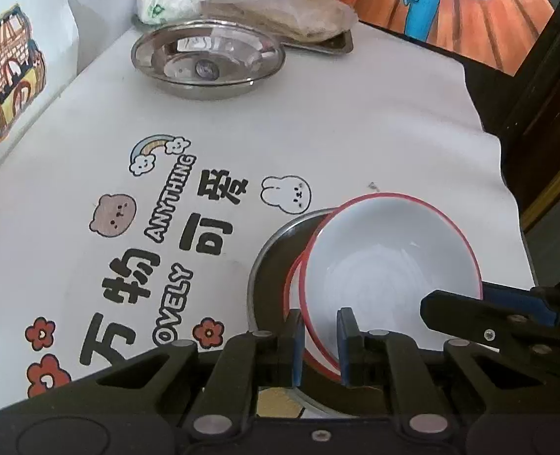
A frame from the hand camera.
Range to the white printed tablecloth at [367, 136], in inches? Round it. 14
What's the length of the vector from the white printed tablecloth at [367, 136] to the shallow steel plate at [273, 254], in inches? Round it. 9
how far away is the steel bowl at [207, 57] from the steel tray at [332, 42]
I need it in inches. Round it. 7
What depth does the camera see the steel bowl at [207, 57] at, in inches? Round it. 15
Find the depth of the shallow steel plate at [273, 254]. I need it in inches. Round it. 8
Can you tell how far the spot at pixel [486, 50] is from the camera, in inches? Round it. 31
